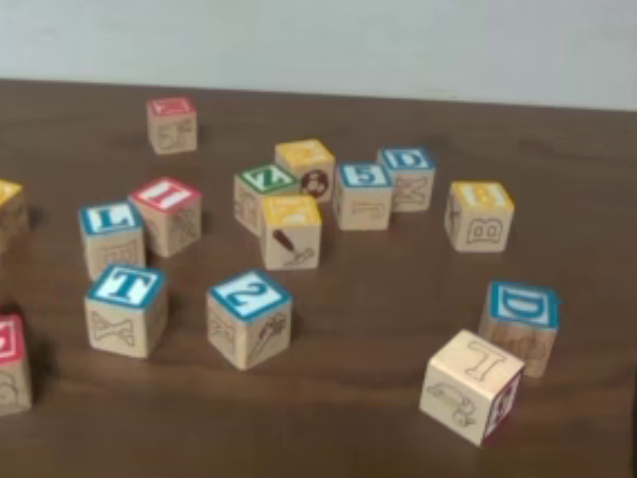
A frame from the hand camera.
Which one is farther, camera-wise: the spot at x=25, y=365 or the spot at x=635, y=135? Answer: spot at x=635, y=135
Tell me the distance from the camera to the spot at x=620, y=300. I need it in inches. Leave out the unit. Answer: 16.1
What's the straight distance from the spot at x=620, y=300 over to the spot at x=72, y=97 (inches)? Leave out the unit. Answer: 16.9
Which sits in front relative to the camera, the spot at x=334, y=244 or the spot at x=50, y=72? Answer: spot at x=334, y=244
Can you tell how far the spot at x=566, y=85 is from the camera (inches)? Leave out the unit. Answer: 24.1
